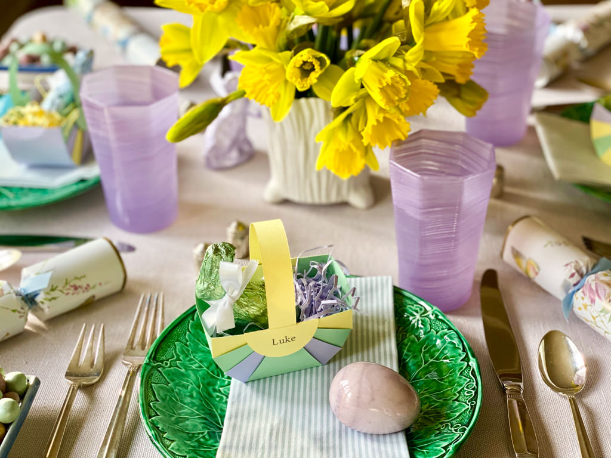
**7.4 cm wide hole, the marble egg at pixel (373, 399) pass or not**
Yes.

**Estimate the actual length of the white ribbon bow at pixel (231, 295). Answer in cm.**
5.2

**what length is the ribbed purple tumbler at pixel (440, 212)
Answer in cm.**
13.1

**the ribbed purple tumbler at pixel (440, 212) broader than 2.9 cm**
Yes.

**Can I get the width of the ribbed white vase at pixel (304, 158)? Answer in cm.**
11.8

